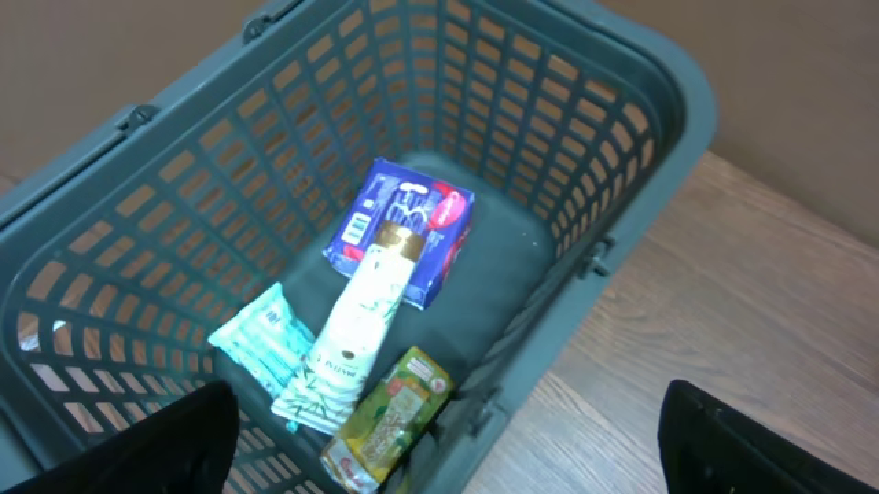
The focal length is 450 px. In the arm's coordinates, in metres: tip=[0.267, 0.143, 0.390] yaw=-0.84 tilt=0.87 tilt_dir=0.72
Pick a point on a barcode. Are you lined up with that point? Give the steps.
Barcode: at (352, 235)
Spot straight below the gripper: (432, 434)
Offset right in the image: about -0.085 m
Offset up in the image: about 0.187 m
Image right, in the arm's axes = (cos(yaw), sin(yaw)) = (cos(-0.84), sin(-0.84)) = (0.667, -0.745)
Image up, in the arm's axes = (-sin(yaw), cos(yaw)) = (0.745, 0.667)
Move = offset right * image right + offset up * image up = -0.085 * (0.667, -0.745) + 0.187 * (0.745, 0.667) = (0.083, 0.188) m
New position = tip + move = (0.267, 0.143) + (0.083, 0.188) = (0.350, 0.331) m
Length of the move = sqrt(0.083^2 + 0.188^2) = 0.206 m
Lined up (within 0.02 m)? 0.206 >= 0.02, so no
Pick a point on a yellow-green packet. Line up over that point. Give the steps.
Yellow-green packet: at (386, 424)
Spot straight below the gripper: (432, 434)
Offset right in the image: about -0.041 m
Offset up in the image: about 0.008 m
Image right, in the arm's axes = (cos(yaw), sin(yaw)) = (cos(-0.84), sin(-0.84)) = (0.667, -0.745)
Image up, in the arm's axes = (-sin(yaw), cos(yaw)) = (0.745, 0.667)
Move = offset right * image right + offset up * image up = -0.041 * (0.667, -0.745) + 0.008 * (0.745, 0.667) = (-0.021, 0.036) m
New position = tip + move = (0.267, 0.143) + (-0.021, 0.036) = (0.246, 0.179) m
Length of the move = sqrt((-0.021)^2 + 0.036^2) = 0.042 m
Lined up to begin with (within 0.02 m)? 0.042 >= 0.02, so no
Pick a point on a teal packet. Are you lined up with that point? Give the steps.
Teal packet: at (264, 338)
Spot straight below the gripper: (432, 434)
Offset right in the image: about -0.170 m
Offset up in the image: about 0.088 m
Image right, in the arm's axes = (cos(yaw), sin(yaw)) = (cos(-0.84), sin(-0.84)) = (0.667, -0.745)
Image up, in the arm's axes = (-sin(yaw), cos(yaw)) = (0.745, 0.667)
Move = offset right * image right + offset up * image up = -0.170 * (0.667, -0.745) + 0.088 * (0.745, 0.667) = (-0.048, 0.185) m
New position = tip + move = (0.267, 0.143) + (-0.048, 0.185) = (0.219, 0.328) m
Length of the move = sqrt((-0.048)^2 + 0.185^2) = 0.191 m
Lined up (within 0.02 m)? 0.191 >= 0.02, so no
